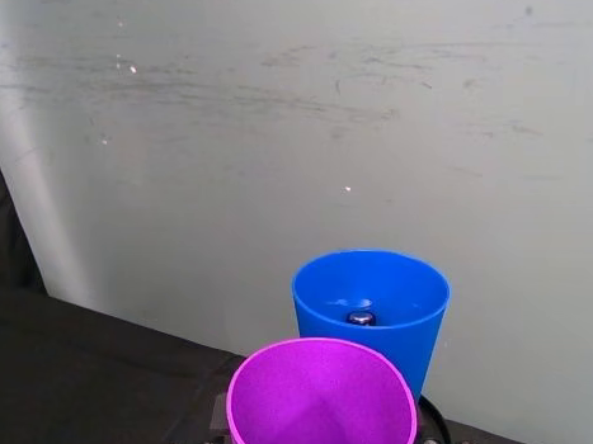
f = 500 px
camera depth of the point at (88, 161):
834 mm
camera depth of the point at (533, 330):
633 mm
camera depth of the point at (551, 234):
573 mm
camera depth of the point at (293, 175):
680 mm
